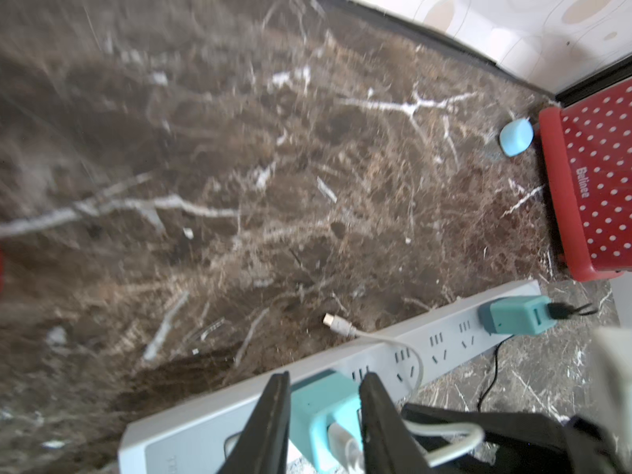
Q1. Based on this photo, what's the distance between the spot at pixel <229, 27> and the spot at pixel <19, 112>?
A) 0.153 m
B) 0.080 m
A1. A

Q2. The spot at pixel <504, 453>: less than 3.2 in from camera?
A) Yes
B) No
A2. B

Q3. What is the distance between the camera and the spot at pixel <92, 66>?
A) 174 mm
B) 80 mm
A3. A

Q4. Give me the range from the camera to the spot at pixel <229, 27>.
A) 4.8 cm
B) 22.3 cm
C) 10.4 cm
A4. B

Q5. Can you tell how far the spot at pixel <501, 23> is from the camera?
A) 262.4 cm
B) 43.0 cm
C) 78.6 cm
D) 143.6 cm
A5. B

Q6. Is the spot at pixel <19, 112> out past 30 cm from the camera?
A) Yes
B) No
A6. B

